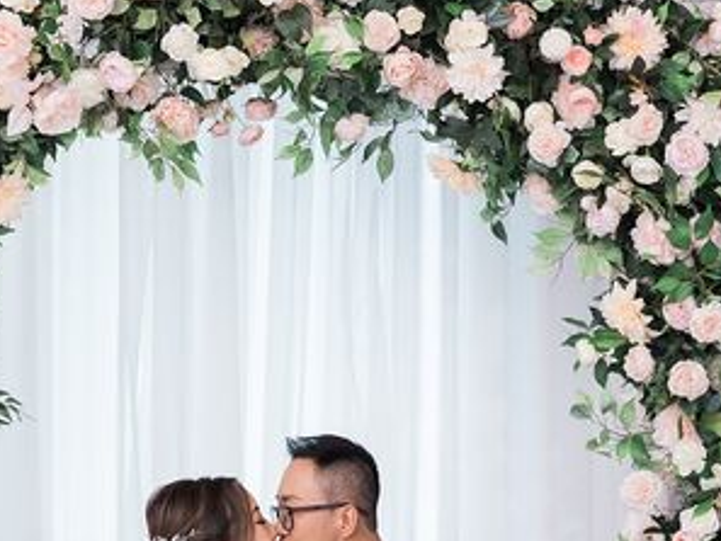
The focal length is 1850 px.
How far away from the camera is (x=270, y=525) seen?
3574 millimetres

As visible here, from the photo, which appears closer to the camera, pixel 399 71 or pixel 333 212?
pixel 399 71

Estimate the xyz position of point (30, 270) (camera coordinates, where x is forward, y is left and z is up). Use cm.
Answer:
(379, 68, 0)

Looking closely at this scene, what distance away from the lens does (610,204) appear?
339 cm

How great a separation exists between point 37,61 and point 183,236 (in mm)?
677

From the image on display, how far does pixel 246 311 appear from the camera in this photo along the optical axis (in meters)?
3.83

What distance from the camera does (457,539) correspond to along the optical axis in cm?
382

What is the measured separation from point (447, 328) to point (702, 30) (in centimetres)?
81

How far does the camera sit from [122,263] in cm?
380

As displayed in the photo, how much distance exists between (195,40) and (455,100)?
0.51 metres

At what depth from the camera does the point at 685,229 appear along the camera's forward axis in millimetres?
3377

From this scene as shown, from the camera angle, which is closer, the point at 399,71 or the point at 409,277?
the point at 399,71

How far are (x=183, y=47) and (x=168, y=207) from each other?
2.06 ft

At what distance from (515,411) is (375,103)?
2.67 ft

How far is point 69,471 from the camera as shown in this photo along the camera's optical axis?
3.76 meters

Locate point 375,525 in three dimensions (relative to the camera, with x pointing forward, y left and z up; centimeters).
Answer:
(362, -3, -50)

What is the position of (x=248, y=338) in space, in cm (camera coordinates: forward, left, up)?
(384, 23, -14)

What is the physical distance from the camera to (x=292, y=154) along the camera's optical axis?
11.5 feet

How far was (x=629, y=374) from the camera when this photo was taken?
3407mm

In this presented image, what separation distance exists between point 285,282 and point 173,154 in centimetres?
53
